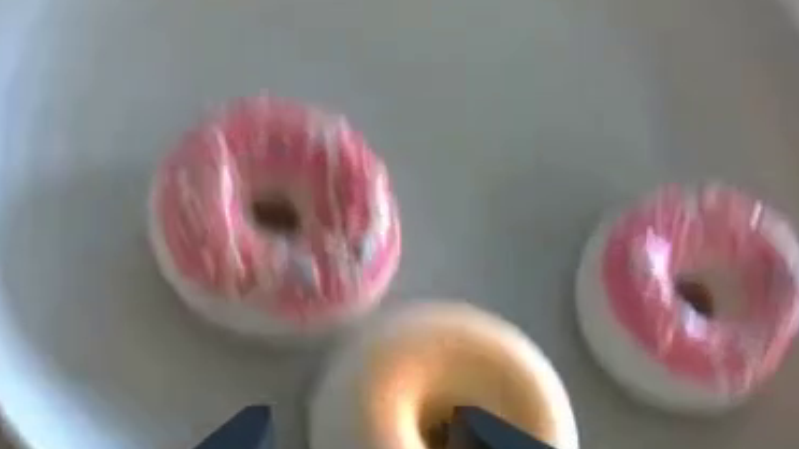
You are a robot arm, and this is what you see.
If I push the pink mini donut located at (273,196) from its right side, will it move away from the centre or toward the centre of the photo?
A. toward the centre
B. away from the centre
B
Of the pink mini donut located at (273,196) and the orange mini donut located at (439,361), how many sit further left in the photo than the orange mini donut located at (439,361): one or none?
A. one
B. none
A
